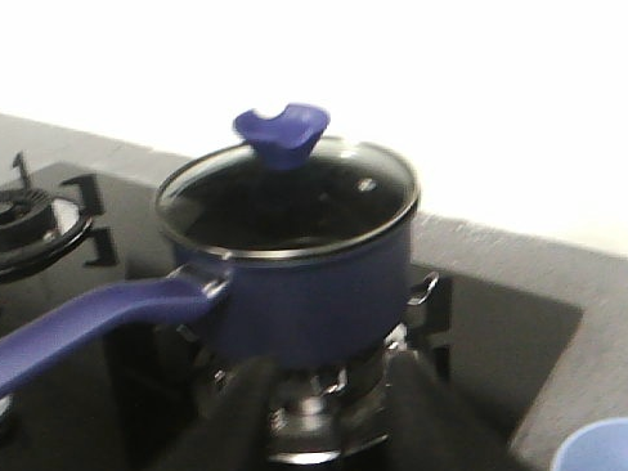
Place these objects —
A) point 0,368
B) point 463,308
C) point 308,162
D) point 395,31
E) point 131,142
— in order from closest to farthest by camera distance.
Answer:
point 0,368 → point 308,162 → point 463,308 → point 395,31 → point 131,142

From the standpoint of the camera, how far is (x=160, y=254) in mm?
648

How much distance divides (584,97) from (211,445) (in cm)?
51.5

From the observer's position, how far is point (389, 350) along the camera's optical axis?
46.3cm

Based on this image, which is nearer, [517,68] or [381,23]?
[517,68]

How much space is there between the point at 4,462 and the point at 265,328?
21.1 centimetres

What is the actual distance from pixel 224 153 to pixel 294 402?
0.184m

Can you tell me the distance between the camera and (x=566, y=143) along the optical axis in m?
0.544

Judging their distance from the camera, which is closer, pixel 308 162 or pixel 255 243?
pixel 255 243

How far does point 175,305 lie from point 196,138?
1.860 feet

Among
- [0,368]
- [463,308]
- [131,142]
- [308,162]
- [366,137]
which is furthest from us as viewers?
[131,142]

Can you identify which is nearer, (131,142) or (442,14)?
(442,14)

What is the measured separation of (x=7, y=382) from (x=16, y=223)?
448 mm

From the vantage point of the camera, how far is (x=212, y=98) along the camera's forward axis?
0.805 meters

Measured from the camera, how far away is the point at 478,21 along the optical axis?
0.541 metres

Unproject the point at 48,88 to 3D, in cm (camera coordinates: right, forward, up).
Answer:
(-42.7, 103.5, 23.7)

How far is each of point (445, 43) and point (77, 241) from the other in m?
0.432

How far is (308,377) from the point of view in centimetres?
39.8

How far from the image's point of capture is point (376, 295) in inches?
14.78

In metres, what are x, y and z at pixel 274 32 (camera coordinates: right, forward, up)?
(-0.043, 0.691, 0.222)

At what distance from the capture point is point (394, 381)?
0.107 metres

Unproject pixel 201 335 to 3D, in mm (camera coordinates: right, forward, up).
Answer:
(-70, 397, -62)

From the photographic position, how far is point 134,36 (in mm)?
841
